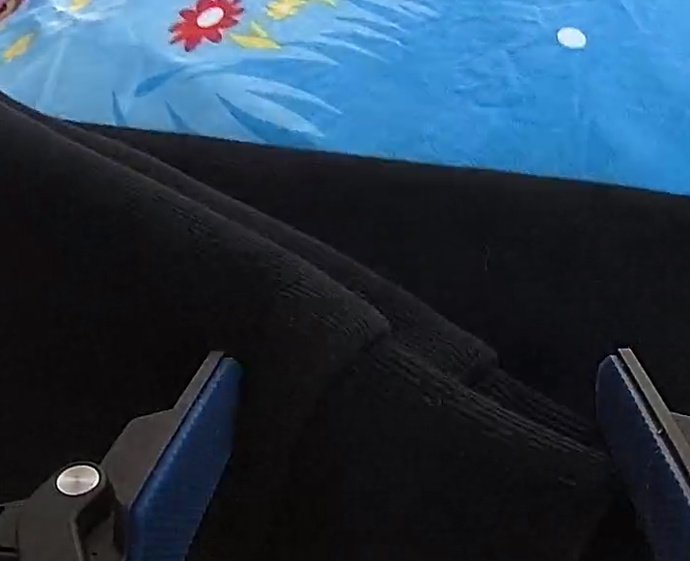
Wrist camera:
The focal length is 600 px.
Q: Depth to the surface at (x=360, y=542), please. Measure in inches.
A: 4.1
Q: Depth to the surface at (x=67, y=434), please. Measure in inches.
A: 5.0
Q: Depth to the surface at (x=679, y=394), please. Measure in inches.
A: 4.6
